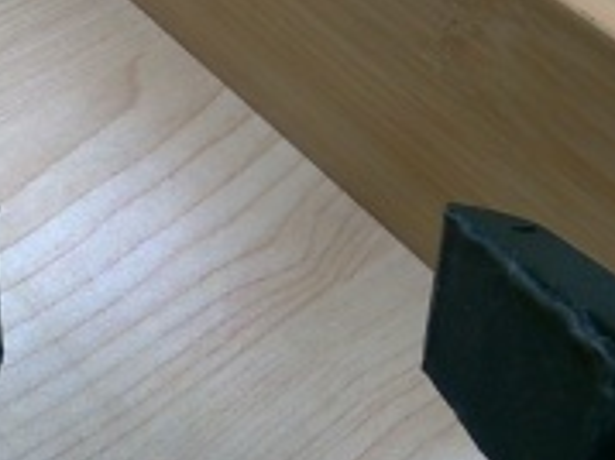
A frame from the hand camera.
Input: If I drew a straight line from the spot at <125, 15> to the spot at <400, 417>, how long would it be?
Options: 8.0 centimeters | 4.8 centimeters | 22.0 centimeters | 13.2 centimeters
Output: 13.2 centimeters
Input: From the camera, how far is the spot at <80, 345>?
Options: 68.3 centimeters | 15.5 centimeters | 25.4 centimeters | 41.6 centimeters
Output: 15.5 centimeters
Input: Depth of the spot at <431, 166> from the viewer?
Options: 16.6 centimeters | 75.2 centimeters | 7.8 centimeters | 35.3 centimeters
Output: 16.6 centimeters
Input: Depth ordering question: the spot at <118, 1> in front of the spot at <1, 204> relative to the camera?
Options: Yes | No
Output: No
Input: Estimate the distance that separates the spot at <376, 193> and the spot at <80, 345>.
Options: 4.6 centimeters | 7.8 centimeters
Output: 7.8 centimeters
Input: Which is nearest the camera out of the spot at <400, 417> and the spot at <125, 15>?
Options: the spot at <400, 417> | the spot at <125, 15>
Output: the spot at <400, 417>
